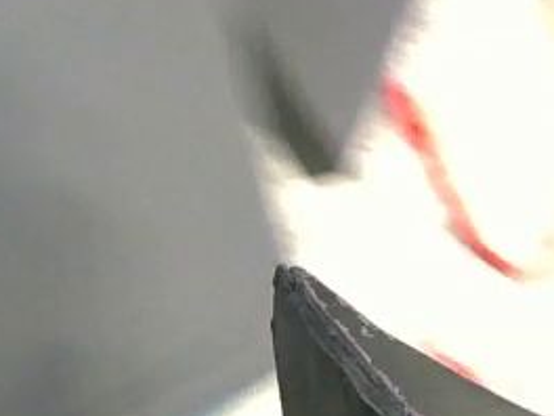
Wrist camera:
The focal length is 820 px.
the point at [129, 173] camera range - 23.1 centimeters
more remote of the point at [460, 246] and the point at [175, 150] - the point at [460, 246]
camera range to the point at [124, 381] - 22.1 centimeters
